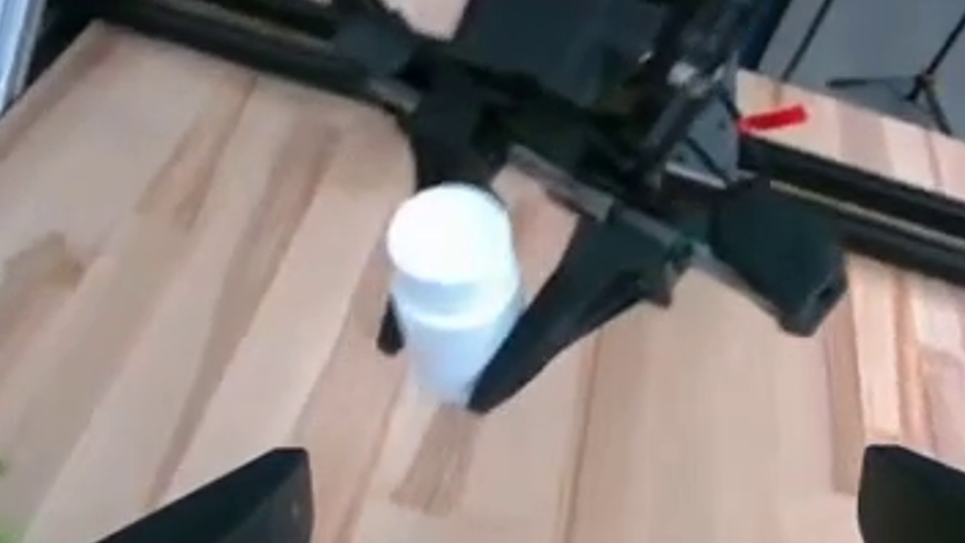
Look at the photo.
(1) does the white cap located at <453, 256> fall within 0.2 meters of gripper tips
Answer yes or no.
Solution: yes
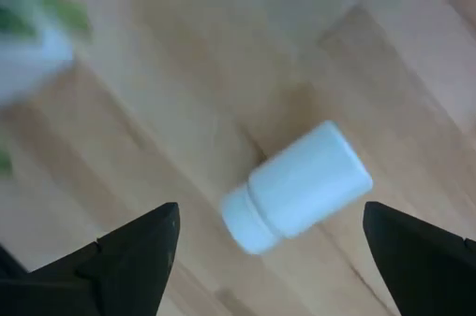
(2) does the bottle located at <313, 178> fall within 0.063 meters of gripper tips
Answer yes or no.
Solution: yes
